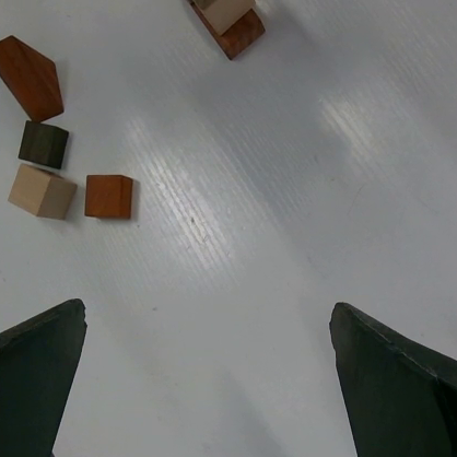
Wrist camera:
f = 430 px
Is a left pan the correct fix for the tan cube at (42, 194) being off-centre?
yes
During a left-to-right gripper sweep in the camera's view, is the dark cube at (44, 142) reached after or before the gripper's present spot?
before
